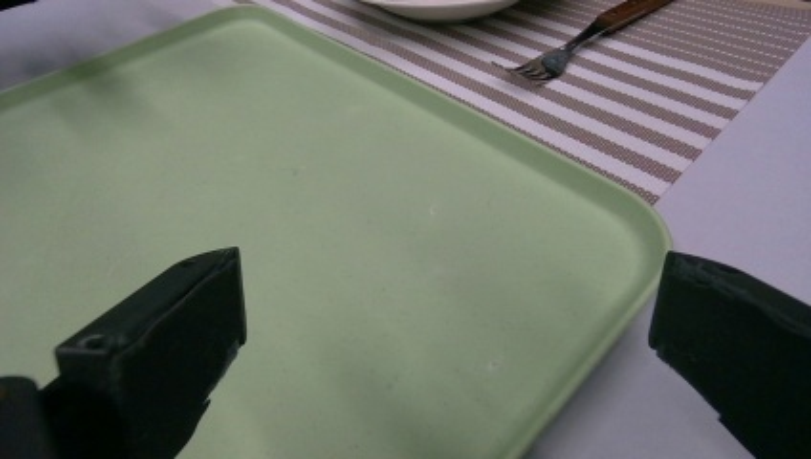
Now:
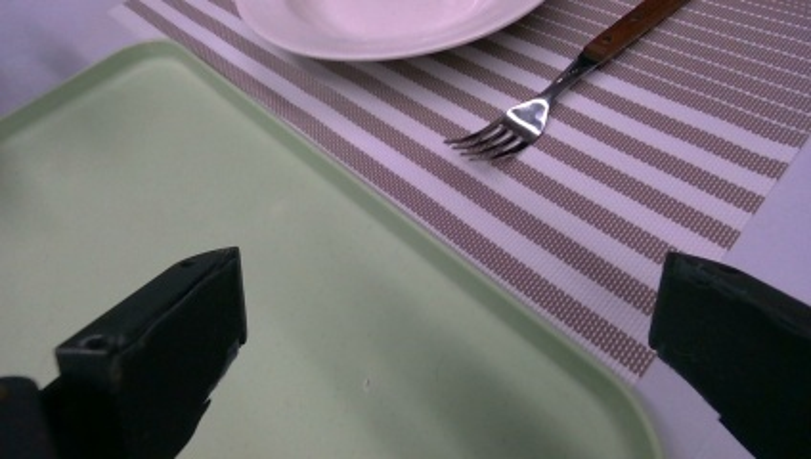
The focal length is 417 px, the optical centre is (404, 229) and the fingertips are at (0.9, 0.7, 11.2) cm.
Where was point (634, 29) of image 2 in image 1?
[634, 10]
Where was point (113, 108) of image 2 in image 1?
[208, 49]
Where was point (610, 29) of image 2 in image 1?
[617, 7]
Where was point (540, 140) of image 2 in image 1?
[562, 76]
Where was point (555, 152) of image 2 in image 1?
[574, 82]
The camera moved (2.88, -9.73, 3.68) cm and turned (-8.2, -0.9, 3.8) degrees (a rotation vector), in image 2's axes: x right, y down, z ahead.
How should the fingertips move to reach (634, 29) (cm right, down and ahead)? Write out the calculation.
Match in image 1: (634, 10)
Lens distortion: small
Without the rotation = (634, 10) rotated by (8.2, 0.9, -3.8) degrees = (647, -93)
Shift in y = -93 - 29 = -122 px
Pixels from centre = -93 - 229 = -322 px
Depth = (focal length * move down - pixels from centre * move ahead) / shift = (417 * (-9.73) - (-322) * 3.68) / (-122) = (-4057.41 - (-1184.96)) / (-122) = -2872.45 / (-122) = 23.5 cm
Right of the camera = (x - centre x) * depth / focal length = (634 - 404) * 23.5 / 417 = 13.0 cm
Down from the camera = (y - centre y) * depth / focal length = (29 - 229) * 23.5 / 417 = -11.3 cm
From the fingertips = (right, down, depth) - fingertips = (13.0, -11.3, 23.5) - (0.9, 0.7, 11.2) = (12.1, -12.0, 12.3) cm
If I closed now, would that point be between the fingertips? no
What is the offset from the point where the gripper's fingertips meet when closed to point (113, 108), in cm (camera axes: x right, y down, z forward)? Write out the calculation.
Match in image 1: (208, 49)
Lens distortion: small
Without the rotation = (208, 49) rotated by (8.2, 0.9, -3.8) degrees = (187, -11)
Shift in y = -11 - 108 = -119 px
Pixels from centre = -11 - 229 = -240 px
Depth = (focal length * move down - pixels from centre * move ahead) / shift = (417 * (-9.73) - (-240) * 3.68) / (-119) = (-4057.41 - (-883.2)) / (-119) = -3174.21 / (-119) = 26.7 cm
Right of the camera ≈ -18.8 cm
Down from the camera ≈ -7.8 cm
From the fingertips = (right, down, depth) - fingertips = (-18.8, -7.8, 26.7) - (0.9, 0.7, 11.2) = (-19.7, -8.5, 15.5) cm
If I closed now, would that point be between the fingertips? no
